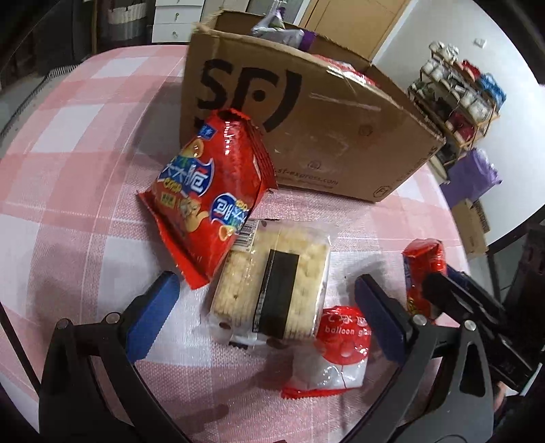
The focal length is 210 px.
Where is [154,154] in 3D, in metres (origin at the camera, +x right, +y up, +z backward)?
(-0.118, 0.064, -0.181)

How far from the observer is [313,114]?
0.135 meters

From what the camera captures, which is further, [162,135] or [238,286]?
[162,135]

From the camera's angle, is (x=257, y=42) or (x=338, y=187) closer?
(x=257, y=42)

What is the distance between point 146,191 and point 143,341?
0.129 metres

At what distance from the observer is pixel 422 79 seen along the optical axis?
1.757 meters

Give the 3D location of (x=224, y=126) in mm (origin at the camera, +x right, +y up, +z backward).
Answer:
(-30, 57, -120)

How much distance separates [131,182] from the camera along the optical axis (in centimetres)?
16.0

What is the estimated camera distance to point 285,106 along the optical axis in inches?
5.02

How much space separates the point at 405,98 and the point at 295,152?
0.588 feet

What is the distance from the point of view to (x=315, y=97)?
0.399 feet

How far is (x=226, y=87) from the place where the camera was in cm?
11.2

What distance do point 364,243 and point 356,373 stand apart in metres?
0.140

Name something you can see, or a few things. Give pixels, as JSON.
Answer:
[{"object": "black date strip", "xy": [277, 294]}, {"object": "pink-and-white checked bench", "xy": [68, 143]}]

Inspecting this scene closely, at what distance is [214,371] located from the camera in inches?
4.47

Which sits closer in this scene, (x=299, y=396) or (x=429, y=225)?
(x=299, y=396)

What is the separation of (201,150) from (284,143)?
68 mm

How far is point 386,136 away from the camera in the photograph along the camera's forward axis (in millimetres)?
153
